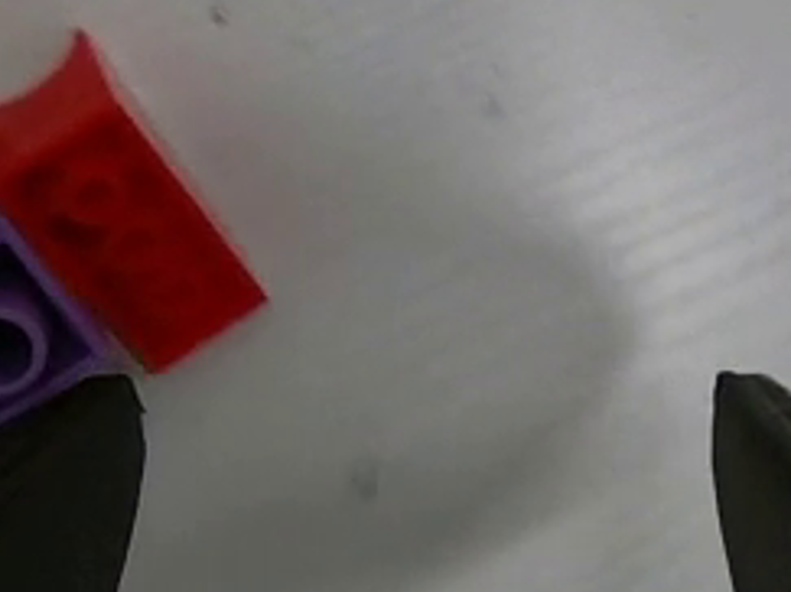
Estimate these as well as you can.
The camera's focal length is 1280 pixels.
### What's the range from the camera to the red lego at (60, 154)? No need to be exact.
13 cm

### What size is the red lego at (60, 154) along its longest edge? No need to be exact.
3 cm

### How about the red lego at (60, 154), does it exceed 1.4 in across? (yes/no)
no

